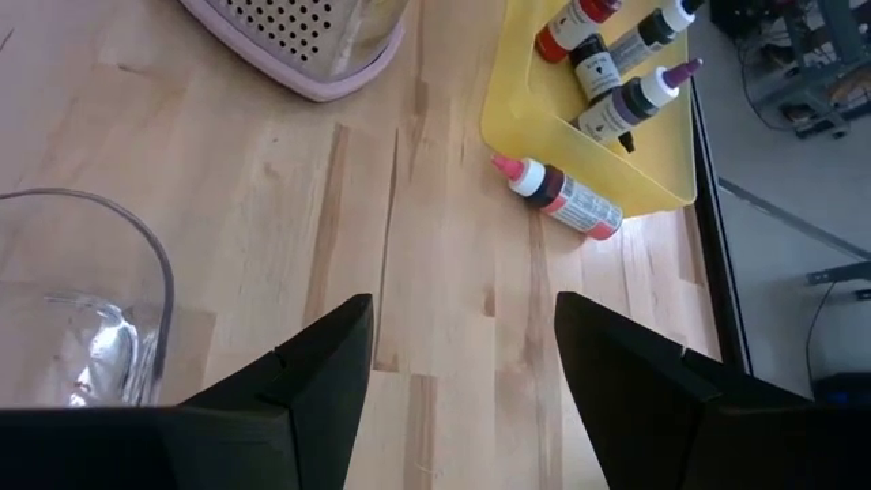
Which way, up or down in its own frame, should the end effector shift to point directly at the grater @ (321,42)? Up
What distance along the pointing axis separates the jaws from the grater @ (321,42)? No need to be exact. 17 cm
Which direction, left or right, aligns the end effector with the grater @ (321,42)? Left
